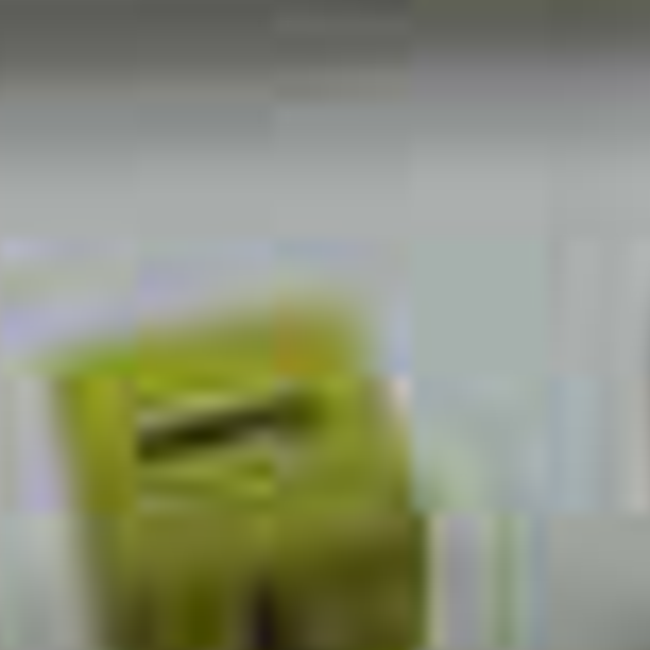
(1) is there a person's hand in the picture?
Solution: no, there's no hand in view.
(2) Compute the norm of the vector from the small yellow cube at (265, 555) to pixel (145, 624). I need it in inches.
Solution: 0.5
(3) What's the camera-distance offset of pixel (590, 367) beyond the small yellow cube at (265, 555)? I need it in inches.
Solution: 2.4
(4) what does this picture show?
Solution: a blurry close-up of a yellow block with dark marks on its top and front, against a plain pale grey surface.
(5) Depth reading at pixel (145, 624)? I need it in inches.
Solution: 6.9
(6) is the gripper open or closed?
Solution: can't tell, it's not in view
